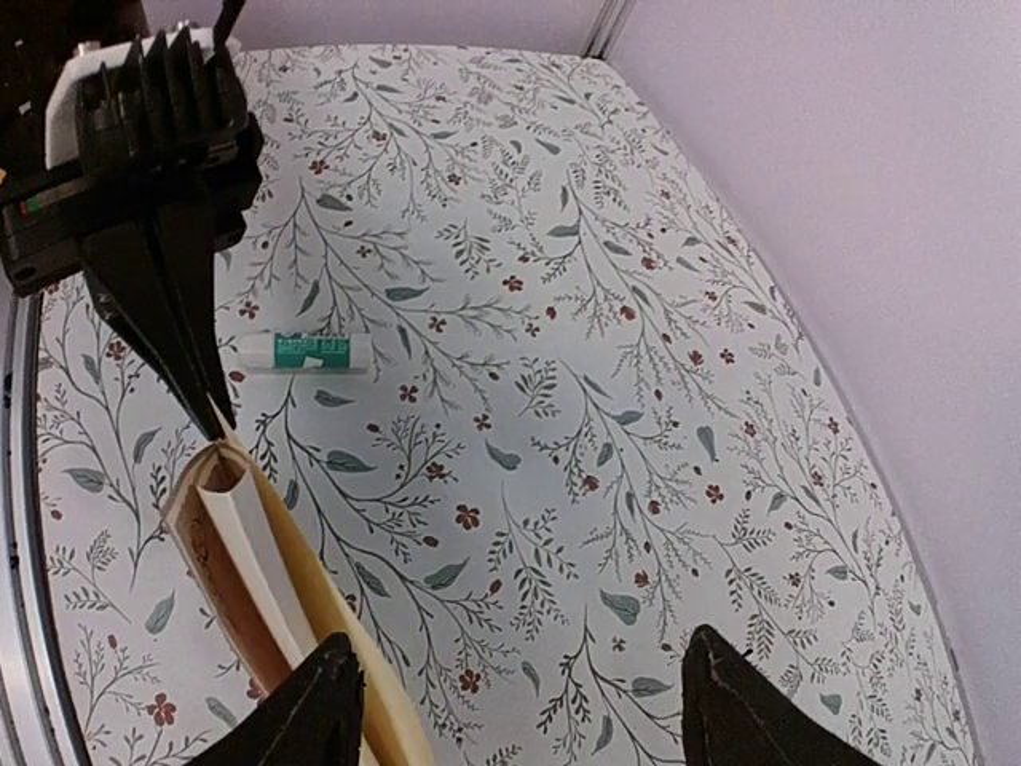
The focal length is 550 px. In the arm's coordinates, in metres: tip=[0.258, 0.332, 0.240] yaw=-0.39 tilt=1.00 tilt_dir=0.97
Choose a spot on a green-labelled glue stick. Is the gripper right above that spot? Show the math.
Green-labelled glue stick: pixel (292, 351)
Spot straight below the gripper: (396, 660)
Gap right in the image ~ -0.084 m
Gap up in the image ~ 0.183 m
Image right, in the arm's axes = (cos(yaw), sin(yaw)) = (cos(-0.39), sin(-0.39)) = (0.925, -0.380)
Image up, in the arm's axes = (-sin(yaw), cos(yaw)) = (0.380, 0.925)
Move = gap right * image right + gap up * image up = -0.084 * (0.925, -0.380) + 0.183 * (0.380, 0.925) = (-0.008, 0.201) m
New position = tip + move = (0.258, 0.332) + (-0.008, 0.201) = (0.250, 0.533) m
Distance to move = sqrt((-0.008)**2 + 0.201**2) = 0.201 m
Lined up (within 0.02 m)? 0.201 >= 0.02, so no
